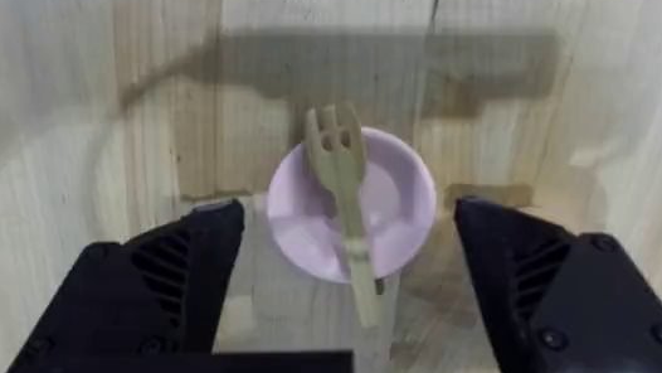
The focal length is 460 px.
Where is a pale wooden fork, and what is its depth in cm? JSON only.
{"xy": [334, 140], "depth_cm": 20.1}
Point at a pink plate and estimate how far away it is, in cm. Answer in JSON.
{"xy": [398, 190], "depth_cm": 22.3}
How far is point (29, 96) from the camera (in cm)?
20.3
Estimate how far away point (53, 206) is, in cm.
22.1
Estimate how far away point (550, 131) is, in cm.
22.2
